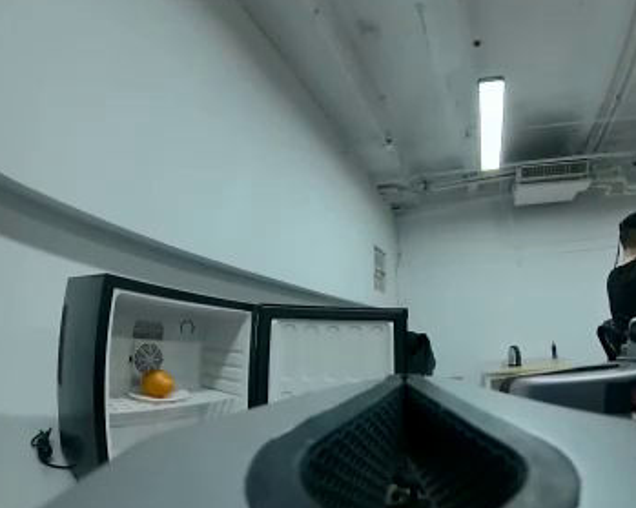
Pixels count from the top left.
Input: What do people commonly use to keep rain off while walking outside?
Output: An umbrella
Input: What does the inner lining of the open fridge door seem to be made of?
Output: White plastic
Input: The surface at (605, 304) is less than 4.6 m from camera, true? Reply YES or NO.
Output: YES
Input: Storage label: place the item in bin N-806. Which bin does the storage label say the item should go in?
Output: The item should go in bin N-806.
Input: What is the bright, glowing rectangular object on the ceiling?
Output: A light fixture
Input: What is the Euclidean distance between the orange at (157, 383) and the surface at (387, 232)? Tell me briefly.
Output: Somewhere around 3.39 m.
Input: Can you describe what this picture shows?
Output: A white-walled room with an open mini fridge holding an orange fruit on a plate, a ceiling light, and a person in black partly visible at the right edge.
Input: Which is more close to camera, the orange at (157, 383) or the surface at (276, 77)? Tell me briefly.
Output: That would be the orange at (157, 383).
